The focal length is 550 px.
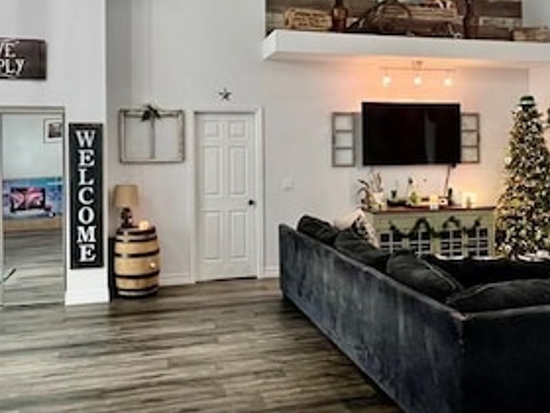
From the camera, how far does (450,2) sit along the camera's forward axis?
7.04m

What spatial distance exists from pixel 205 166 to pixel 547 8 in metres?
4.95

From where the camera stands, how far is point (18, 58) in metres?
5.15

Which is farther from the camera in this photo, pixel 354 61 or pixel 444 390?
pixel 354 61

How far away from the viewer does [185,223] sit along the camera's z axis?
6.45 metres

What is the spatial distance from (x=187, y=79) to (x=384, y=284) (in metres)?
4.02

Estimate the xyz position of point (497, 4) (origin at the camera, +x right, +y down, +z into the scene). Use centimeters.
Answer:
(309, -282, 734)

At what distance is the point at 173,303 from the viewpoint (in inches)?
218

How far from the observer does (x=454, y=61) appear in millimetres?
6651

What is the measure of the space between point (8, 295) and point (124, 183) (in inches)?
64.6

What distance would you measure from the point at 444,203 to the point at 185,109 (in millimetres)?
3479

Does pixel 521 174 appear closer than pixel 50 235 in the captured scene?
No

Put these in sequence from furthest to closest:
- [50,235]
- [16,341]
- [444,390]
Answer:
[50,235] > [16,341] > [444,390]

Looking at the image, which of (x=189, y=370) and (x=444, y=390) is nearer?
(x=444, y=390)

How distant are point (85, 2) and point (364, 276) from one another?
12.9 feet

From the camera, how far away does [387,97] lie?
699cm

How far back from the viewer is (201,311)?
5221 millimetres

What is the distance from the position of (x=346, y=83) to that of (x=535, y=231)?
285 cm

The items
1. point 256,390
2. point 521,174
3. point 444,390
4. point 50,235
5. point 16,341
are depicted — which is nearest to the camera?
point 444,390

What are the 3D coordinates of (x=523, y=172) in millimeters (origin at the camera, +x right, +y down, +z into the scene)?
(2960, -440, 6504)

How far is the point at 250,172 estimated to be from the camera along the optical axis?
6678 mm

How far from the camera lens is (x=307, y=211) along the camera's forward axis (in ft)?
22.6

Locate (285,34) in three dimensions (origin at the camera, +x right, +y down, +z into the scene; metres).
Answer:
(0.12, -1.93, 5.91)
